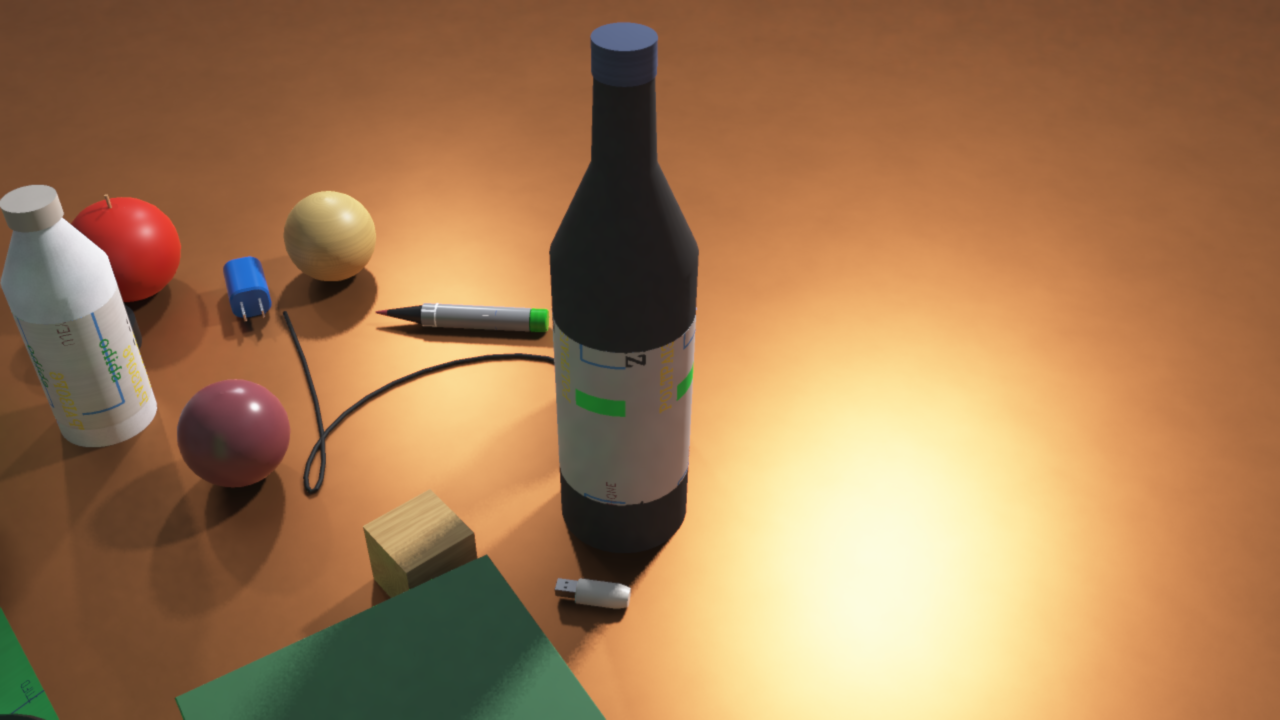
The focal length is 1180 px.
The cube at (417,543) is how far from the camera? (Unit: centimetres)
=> 63.7
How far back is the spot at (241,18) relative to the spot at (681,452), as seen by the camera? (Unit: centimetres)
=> 60.2
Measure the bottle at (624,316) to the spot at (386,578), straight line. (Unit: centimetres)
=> 20.7
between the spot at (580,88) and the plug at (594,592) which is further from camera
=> spot at (580,88)
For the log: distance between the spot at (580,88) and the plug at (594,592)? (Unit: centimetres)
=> 63.0
